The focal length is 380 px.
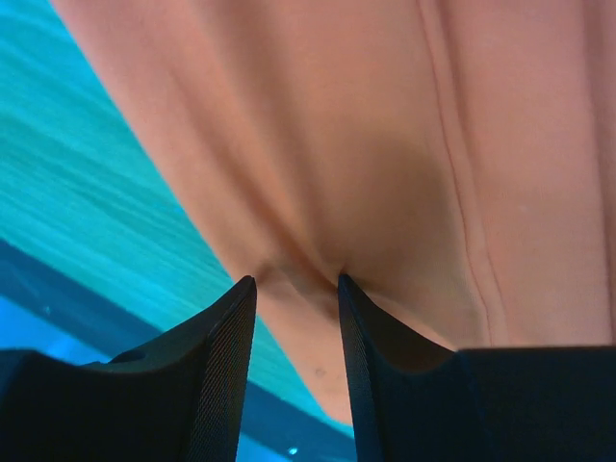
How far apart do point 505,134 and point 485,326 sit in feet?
0.265

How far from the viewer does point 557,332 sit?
0.425ft

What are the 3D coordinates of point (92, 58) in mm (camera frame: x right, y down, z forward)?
(-72, -58, 124)

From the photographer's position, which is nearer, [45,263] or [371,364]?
[371,364]

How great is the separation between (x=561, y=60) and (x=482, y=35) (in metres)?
0.017

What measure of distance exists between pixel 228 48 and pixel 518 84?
7.4 cm

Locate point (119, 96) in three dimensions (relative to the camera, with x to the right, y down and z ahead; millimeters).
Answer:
(-66, -48, 131)

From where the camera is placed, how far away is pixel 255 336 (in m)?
0.218

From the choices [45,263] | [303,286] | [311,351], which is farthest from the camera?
[45,263]

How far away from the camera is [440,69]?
0.088 metres

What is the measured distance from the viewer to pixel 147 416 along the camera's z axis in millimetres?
55

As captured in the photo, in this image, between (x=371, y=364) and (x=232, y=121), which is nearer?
(x=371, y=364)

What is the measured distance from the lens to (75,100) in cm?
14.1

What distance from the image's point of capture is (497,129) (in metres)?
0.092

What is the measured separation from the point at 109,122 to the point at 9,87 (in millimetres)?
48

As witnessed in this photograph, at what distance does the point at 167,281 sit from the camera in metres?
0.212

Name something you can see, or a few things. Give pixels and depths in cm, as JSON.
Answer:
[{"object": "orange t-shirt", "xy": [337, 125], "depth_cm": 10.9}]

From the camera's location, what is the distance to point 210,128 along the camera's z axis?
12.8 centimetres
